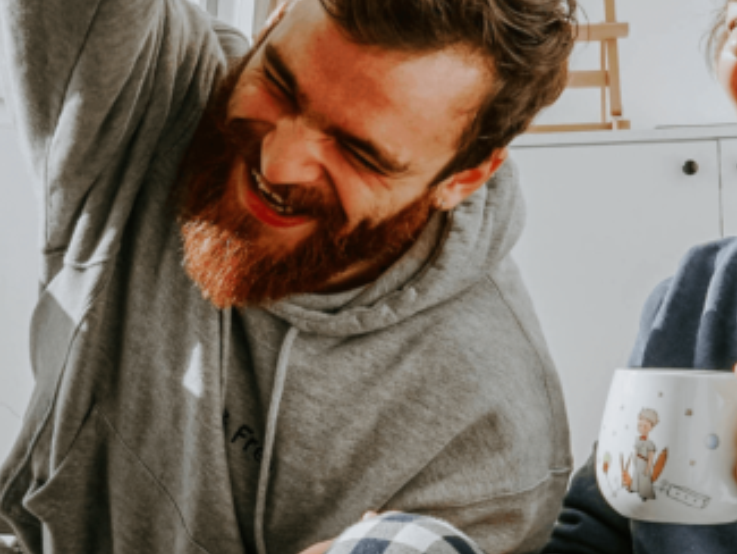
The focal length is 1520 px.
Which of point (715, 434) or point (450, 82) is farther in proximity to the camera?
point (450, 82)

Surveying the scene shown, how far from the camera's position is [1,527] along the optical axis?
1.48 m

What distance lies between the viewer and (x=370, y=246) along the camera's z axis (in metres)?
1.40

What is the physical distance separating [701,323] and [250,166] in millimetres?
421

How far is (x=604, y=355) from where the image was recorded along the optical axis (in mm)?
3061

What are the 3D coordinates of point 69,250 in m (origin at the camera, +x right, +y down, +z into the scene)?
(-0.29, -0.03, 1.43)

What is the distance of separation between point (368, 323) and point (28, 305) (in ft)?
2.95

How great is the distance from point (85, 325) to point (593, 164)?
6.02 ft

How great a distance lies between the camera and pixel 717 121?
133 inches

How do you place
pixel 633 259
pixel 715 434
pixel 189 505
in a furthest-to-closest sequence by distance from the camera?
1. pixel 633 259
2. pixel 189 505
3. pixel 715 434

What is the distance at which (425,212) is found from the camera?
1.44 meters

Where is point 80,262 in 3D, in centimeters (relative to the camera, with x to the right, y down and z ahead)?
(-27, -1, 142)

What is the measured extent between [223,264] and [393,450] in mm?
221

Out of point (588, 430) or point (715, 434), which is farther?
point (588, 430)

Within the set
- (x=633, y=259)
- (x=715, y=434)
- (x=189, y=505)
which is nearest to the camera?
(x=715, y=434)

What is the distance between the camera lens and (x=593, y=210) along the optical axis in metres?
3.06

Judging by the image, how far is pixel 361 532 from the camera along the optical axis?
1076 millimetres

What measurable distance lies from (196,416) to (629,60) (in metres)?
2.63

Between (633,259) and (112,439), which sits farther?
(633,259)

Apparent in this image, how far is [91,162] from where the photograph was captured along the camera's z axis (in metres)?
1.37

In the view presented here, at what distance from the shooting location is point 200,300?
1387 mm

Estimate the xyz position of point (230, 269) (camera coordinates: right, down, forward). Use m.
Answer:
(-0.12, -0.01, 1.32)

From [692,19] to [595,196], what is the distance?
0.88 m
